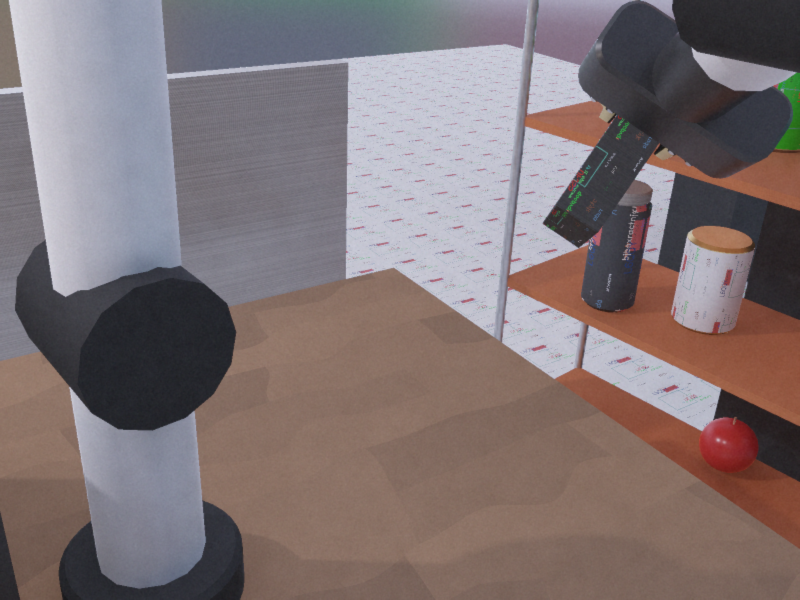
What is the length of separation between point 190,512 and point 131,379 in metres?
0.114

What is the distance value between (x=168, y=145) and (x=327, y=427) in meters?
0.340

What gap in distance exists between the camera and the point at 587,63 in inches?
21.57

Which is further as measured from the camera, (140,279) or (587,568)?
(587,568)

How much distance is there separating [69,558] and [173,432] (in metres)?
0.122

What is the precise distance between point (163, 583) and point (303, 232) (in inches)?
23.40

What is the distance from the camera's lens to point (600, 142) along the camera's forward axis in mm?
630

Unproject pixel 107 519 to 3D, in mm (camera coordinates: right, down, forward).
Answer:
(-158, 119, 458)

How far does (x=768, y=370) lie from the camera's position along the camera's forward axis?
924 mm

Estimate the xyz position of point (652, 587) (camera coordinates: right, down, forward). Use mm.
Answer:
(161, 183, 541)

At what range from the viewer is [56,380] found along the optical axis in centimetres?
72.5

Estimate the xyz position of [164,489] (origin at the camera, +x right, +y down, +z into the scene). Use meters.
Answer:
(-0.126, 0.102, 0.455)

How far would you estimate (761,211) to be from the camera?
254.8 centimetres

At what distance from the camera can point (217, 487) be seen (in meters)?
0.610

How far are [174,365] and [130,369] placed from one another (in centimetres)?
2.2

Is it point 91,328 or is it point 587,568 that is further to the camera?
point 587,568

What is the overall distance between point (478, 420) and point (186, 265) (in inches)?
16.63

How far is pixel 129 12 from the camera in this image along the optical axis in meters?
0.348

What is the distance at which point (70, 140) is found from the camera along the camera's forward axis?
361 mm

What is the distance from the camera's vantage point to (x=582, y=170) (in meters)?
0.629

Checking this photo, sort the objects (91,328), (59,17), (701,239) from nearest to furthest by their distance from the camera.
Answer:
1. (59,17)
2. (91,328)
3. (701,239)

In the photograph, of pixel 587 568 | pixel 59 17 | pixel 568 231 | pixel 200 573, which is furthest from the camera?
pixel 568 231

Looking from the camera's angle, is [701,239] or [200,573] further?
[701,239]
